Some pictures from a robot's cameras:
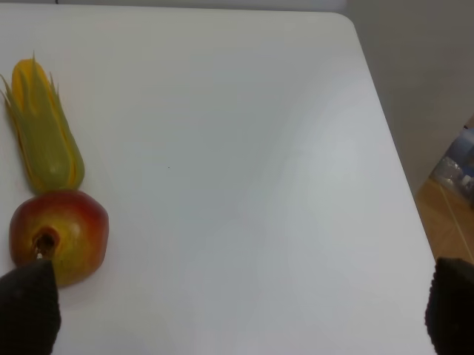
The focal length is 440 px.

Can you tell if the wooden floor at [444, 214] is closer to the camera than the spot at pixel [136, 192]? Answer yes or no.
no
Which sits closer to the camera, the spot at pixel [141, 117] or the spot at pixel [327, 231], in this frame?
the spot at pixel [327, 231]
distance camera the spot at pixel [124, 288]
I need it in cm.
38.4 cm
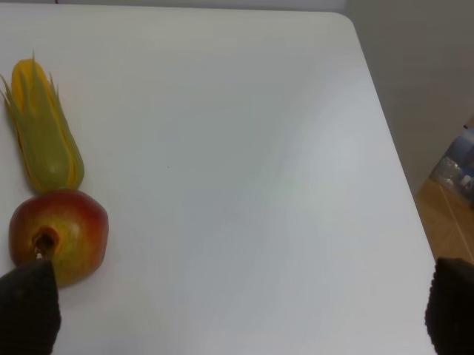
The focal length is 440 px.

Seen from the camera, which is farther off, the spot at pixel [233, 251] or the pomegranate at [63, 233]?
the spot at pixel [233, 251]
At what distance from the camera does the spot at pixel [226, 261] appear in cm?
40.2 cm
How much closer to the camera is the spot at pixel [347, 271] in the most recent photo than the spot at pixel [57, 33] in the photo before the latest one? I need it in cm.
20.1 cm
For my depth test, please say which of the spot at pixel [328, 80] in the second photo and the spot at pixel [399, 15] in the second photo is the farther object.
the spot at pixel [399, 15] in the second photo
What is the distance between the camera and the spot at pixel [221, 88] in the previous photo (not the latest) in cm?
54.3 cm
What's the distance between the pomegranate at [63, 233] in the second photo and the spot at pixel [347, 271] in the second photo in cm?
24.0 cm
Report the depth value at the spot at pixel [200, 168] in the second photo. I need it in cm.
46.7 cm
